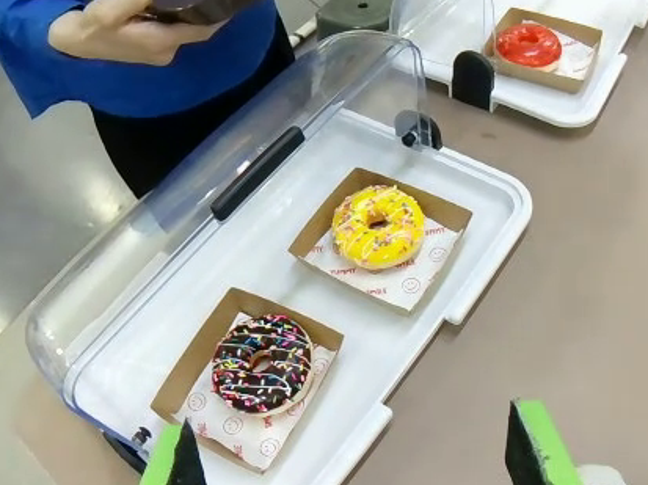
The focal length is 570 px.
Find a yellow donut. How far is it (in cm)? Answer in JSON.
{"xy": [380, 220], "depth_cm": 57.4}
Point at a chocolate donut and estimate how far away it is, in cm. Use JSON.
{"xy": [261, 368], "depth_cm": 49.2}
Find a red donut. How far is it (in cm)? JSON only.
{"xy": [529, 46], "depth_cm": 68.1}
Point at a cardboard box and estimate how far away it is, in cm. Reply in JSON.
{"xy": [589, 35], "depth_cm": 70.3}
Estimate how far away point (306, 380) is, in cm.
48.4
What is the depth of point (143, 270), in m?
0.382
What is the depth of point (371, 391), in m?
0.490
